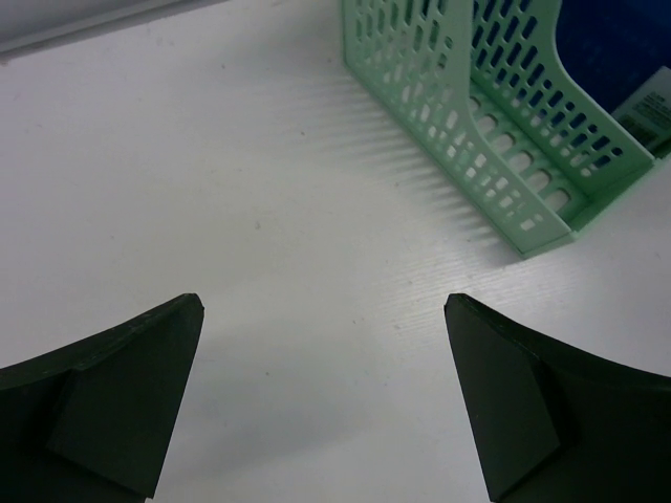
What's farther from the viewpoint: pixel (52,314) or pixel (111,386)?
That's pixel (52,314).
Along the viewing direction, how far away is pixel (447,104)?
Maybe 29.3 cm.
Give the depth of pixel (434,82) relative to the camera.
I'd estimate 28.7 cm.
